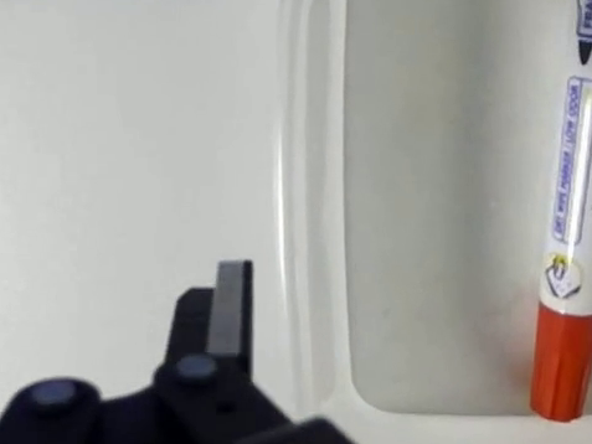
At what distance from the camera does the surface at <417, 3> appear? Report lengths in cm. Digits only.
23.9
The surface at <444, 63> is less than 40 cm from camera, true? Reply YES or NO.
YES
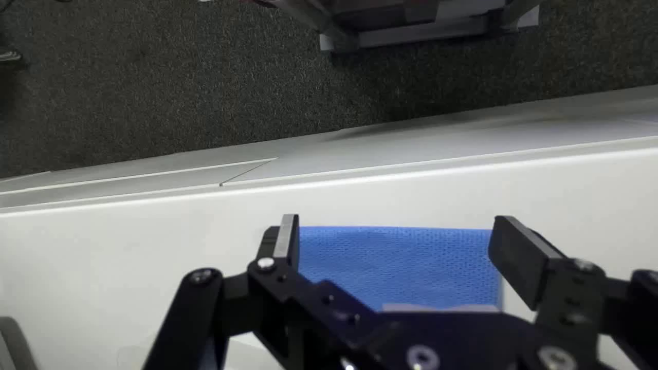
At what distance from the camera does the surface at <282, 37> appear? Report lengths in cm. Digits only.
117.4
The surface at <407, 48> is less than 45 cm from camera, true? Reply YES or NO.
NO
